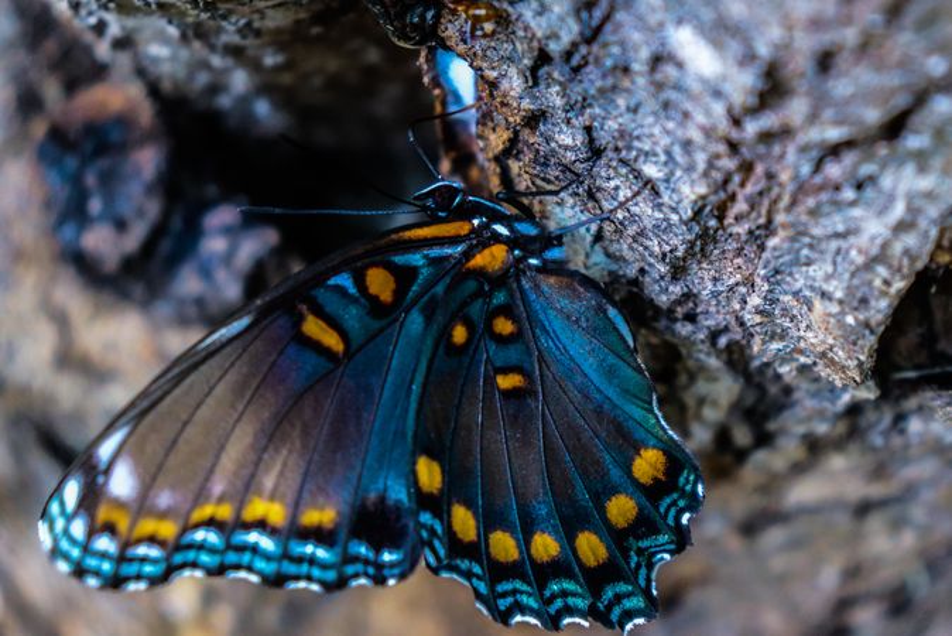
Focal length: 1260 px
more distant of the surface at (366, 311) / the surface at (122, 387) ... The surface at (122, 387).
the butterfly seen at (401, 434) camera range ... 10.5cm.
the surface at (91, 334) depth (from camera) ... 12.1cm.
the surface at (435, 437) distance to camera ... 10.6cm.
real distance the surface at (91, 334) to the butterfly seen at (401, 434) ... 3.5cm.
